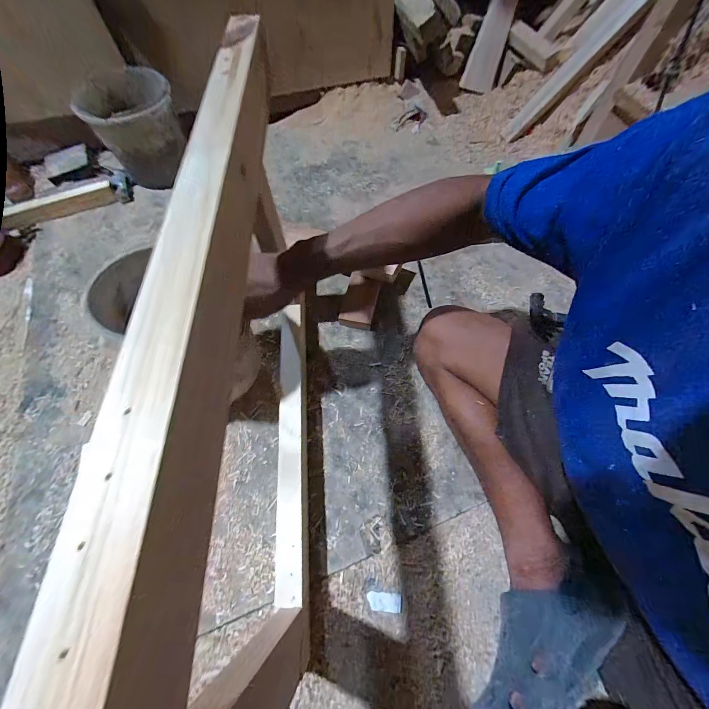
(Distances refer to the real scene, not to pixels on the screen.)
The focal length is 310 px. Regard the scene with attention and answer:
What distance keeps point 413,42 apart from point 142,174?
2.610 feet

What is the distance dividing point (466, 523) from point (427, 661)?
0.593ft

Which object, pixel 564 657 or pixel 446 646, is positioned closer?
pixel 564 657

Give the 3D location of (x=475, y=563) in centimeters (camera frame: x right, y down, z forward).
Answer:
(18.2, 31.4, 46.7)

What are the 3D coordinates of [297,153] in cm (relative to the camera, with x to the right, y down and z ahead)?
(-16.4, -57.9, 89.1)

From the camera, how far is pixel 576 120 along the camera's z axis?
2.714 ft

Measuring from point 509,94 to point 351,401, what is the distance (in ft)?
3.492

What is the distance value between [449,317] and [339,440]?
279mm

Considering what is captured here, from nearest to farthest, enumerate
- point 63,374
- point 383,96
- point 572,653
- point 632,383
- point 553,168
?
1. point 632,383
2. point 553,168
3. point 572,653
4. point 63,374
5. point 383,96

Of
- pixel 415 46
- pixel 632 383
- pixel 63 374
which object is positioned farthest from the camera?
pixel 415 46

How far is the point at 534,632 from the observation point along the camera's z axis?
380mm

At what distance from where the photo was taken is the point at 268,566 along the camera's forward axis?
456mm

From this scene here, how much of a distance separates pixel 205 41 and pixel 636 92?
0.991 meters

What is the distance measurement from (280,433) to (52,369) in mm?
504

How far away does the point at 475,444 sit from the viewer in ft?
1.545

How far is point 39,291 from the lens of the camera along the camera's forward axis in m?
0.697

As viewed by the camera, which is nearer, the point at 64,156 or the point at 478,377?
the point at 478,377

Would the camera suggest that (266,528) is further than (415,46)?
No

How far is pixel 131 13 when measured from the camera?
68.7 centimetres

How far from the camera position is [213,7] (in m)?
0.630

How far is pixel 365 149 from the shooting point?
2.895ft

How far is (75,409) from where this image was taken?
0.570 meters

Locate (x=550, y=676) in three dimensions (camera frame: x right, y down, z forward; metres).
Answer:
(0.220, 0.361, 0.348)
